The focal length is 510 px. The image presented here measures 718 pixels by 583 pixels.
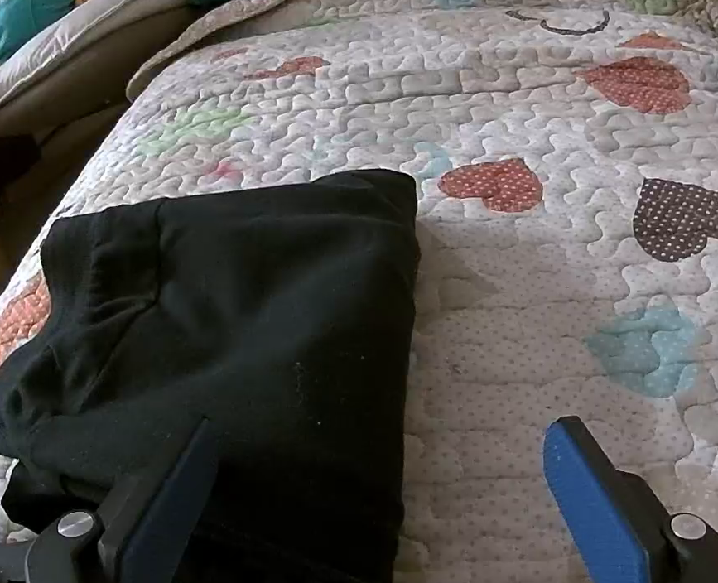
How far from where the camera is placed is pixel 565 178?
11.47 inches

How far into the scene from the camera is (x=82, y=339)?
0.584 feet

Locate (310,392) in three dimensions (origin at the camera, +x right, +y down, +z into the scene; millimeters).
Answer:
(-14, 28, 142)

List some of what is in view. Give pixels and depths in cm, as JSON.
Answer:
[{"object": "quilted bed cover", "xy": [554, 292], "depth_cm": 23.3}, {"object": "black pants", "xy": [240, 359], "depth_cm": 16.1}]

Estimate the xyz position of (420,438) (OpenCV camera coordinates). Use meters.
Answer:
(0.023, 0.057, 0.191)

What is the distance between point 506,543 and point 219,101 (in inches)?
16.52

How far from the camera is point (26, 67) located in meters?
0.561

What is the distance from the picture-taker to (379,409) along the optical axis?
0.149 metres

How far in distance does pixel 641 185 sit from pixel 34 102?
29.93 inches

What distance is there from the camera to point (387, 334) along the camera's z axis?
0.168 meters

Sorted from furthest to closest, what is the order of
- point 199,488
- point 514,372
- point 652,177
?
point 652,177 > point 514,372 > point 199,488

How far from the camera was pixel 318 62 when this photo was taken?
45.7cm

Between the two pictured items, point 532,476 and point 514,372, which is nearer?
point 532,476

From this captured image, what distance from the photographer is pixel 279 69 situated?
0.460m

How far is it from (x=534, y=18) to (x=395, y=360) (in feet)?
1.545

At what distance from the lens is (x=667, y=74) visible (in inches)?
13.47

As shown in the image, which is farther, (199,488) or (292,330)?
(292,330)

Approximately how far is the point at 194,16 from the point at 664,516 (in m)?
0.745
